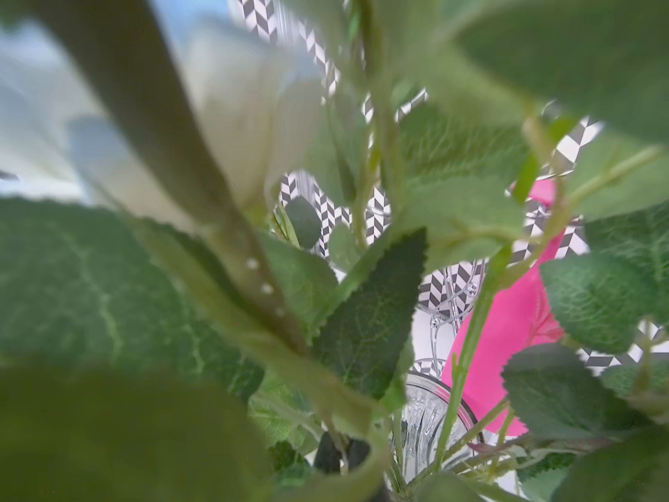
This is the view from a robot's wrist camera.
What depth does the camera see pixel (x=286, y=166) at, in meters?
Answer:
0.108 meters.
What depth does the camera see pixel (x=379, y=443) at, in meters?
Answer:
0.083 meters.
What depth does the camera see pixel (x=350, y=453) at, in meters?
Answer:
0.081 meters.
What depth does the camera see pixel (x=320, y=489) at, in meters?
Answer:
0.066 meters.
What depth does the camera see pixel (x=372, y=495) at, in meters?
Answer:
0.066 meters.
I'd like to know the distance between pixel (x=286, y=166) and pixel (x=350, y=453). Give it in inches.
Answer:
3.4 inches.
